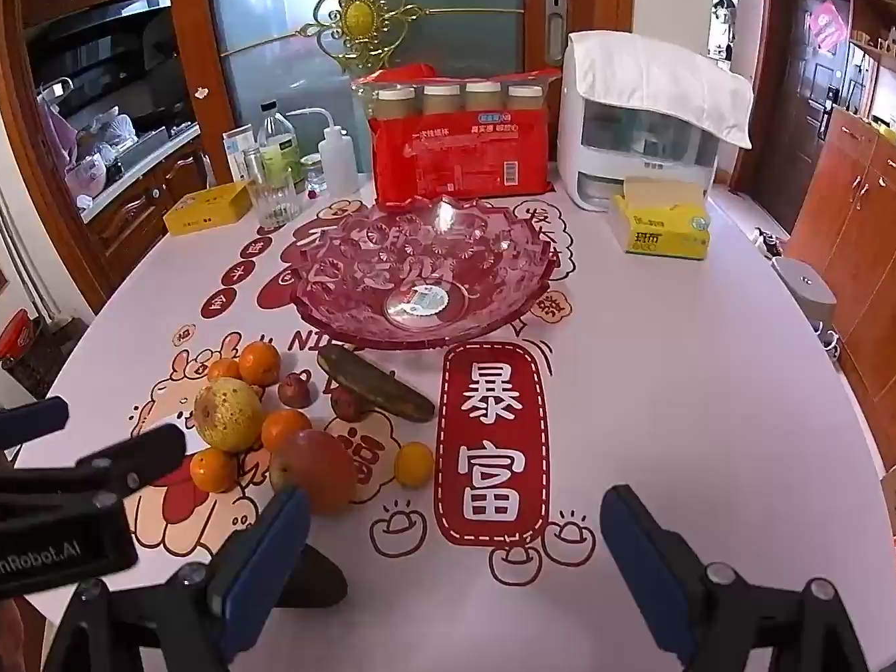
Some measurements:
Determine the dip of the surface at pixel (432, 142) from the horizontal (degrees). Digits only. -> 85
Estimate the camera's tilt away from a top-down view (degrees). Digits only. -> 45
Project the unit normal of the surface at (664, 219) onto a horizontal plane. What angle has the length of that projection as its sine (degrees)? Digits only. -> 24
